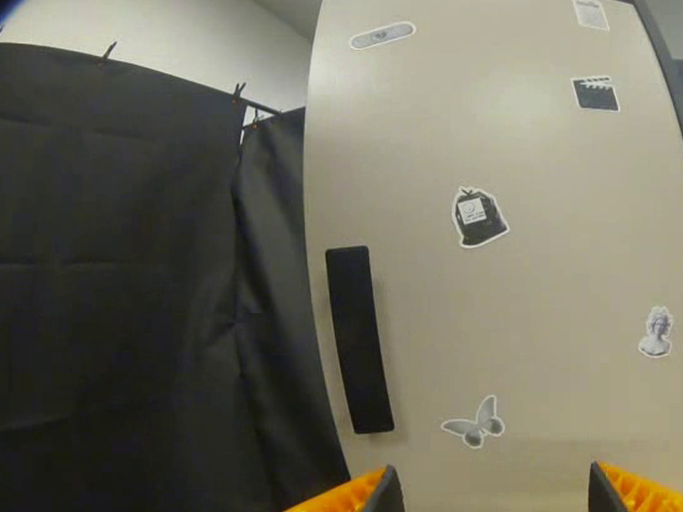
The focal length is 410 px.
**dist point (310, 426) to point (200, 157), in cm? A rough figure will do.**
Roughly 92 centimetres.

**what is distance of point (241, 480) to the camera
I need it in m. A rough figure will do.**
About 0.93 metres.

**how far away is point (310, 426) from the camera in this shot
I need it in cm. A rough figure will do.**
About 97 centimetres from the camera.

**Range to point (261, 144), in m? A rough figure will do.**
About 1.32 metres from the camera.

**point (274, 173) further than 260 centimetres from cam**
no

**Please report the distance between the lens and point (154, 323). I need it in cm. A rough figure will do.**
That's 94 centimetres.

